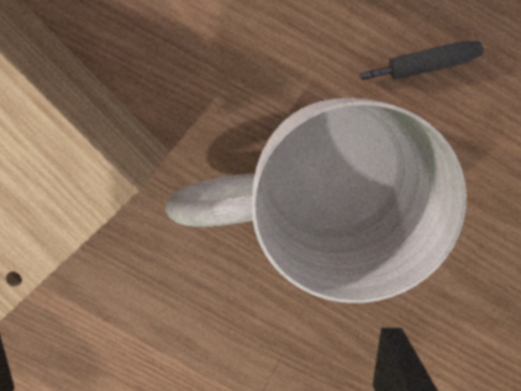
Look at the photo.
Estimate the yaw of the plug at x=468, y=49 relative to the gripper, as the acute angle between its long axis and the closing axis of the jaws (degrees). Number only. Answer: 13
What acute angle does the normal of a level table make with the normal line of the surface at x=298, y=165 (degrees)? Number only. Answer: 0
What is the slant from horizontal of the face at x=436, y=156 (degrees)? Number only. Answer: 86
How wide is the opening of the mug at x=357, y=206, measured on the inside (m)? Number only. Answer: 0.072
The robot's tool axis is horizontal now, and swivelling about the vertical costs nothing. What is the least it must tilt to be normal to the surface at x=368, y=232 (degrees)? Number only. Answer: 10
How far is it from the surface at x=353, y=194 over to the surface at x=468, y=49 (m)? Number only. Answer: 0.079
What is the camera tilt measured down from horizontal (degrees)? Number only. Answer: 73
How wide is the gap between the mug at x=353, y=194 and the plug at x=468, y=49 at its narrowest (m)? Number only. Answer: 0.011
